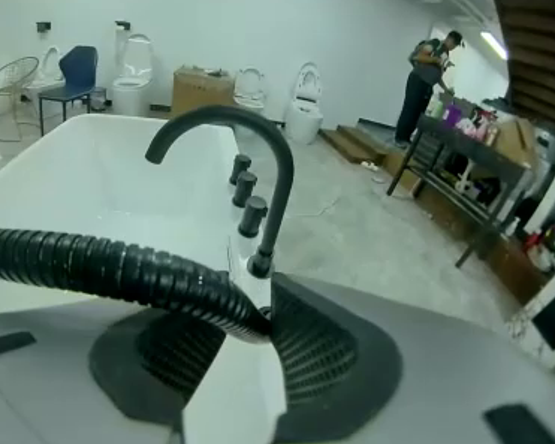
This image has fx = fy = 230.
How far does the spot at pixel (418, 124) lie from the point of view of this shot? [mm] roughly 1715 millimetres
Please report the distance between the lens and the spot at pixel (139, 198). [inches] roughly 36.9 inches
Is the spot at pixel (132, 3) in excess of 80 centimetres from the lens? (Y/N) Y
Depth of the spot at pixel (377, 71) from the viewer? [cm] roughly 280.0 centimetres
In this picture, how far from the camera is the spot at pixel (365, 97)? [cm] roughly 305.7 centimetres
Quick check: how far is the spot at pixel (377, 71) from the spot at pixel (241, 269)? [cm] roughly 367.3 centimetres
